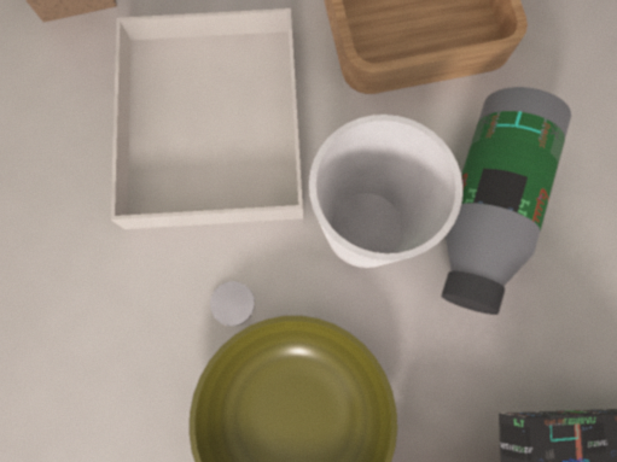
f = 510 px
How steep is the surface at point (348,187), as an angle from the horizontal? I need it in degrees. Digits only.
82
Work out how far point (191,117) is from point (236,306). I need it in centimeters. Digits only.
12.1
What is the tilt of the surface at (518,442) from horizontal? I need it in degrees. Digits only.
56
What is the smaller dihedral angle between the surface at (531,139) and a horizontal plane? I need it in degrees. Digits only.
2
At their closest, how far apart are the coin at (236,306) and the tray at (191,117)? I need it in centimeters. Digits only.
3.5
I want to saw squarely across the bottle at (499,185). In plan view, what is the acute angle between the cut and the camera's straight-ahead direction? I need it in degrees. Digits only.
70
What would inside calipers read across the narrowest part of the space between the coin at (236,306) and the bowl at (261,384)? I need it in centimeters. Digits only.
1.7
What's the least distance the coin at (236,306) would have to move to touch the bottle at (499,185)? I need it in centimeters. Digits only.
10.3
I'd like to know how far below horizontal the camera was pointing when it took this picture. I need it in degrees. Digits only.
77
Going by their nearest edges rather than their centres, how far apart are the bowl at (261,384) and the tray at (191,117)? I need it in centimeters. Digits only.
5.8
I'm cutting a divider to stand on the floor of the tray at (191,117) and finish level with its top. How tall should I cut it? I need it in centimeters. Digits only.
2.0
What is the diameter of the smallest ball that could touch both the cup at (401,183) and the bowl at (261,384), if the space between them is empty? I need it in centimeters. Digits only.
3.4
